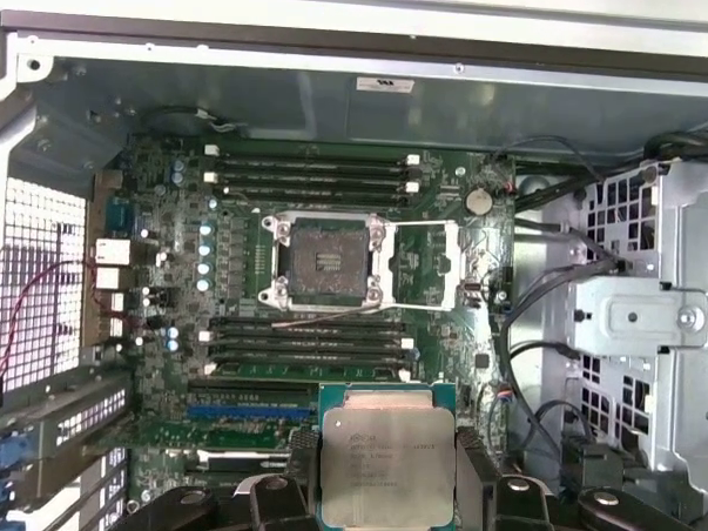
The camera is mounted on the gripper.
Depth reading at the surface at (541, 381)?
[A] 187 mm
[B] 374 mm

[B]

Verify: the surface at (490, 392) has smaller depth from the camera than the surface at (278, 525).
[A] Yes
[B] No

[B]

In this image, which is closer: the surface at (663, 244) or the surface at (7, 188)?
[A] the surface at (7, 188)
[B] the surface at (663, 244)

[A]

I'm trying to tell which is farther from the camera, the surface at (41, 342) or the surface at (346, 168).
[A] the surface at (346, 168)
[B] the surface at (41, 342)

[A]

The surface at (278, 525) is how far from the surface at (541, 381)?
[A] 234 mm
[B] 332 mm
[C] 472 mm

[B]

